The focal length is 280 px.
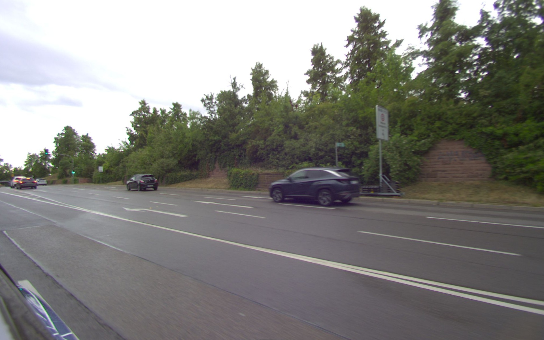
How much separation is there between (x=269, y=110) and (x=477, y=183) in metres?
16.8

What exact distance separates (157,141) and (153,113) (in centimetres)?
1407

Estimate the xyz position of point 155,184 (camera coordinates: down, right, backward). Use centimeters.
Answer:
(123, -954, -2409)

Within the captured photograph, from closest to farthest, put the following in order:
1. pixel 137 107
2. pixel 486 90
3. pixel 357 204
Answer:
1. pixel 357 204
2. pixel 486 90
3. pixel 137 107

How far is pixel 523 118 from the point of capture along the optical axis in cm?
1227

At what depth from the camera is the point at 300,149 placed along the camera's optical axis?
1848 cm

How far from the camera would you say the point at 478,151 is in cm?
1302

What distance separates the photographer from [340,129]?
56.4ft

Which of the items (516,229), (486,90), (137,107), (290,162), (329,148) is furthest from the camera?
(137,107)

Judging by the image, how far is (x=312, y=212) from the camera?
954 cm

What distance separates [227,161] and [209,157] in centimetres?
295

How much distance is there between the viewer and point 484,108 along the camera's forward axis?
13273 mm

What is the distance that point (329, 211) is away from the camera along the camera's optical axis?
9492 millimetres

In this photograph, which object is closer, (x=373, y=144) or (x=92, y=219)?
(x=92, y=219)

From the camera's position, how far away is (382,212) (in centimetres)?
900

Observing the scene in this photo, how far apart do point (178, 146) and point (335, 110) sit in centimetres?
1834

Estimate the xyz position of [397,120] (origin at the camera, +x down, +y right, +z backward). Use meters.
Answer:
(-2.68, 7.34, -16.07)

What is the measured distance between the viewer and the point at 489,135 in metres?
12.8

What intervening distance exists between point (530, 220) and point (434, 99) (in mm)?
9424

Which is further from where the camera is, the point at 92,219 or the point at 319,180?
the point at 319,180

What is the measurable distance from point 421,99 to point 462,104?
185cm

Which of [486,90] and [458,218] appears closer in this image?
[458,218]

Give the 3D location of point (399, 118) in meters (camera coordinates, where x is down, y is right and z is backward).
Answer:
(-2.64, 7.03, -15.08)
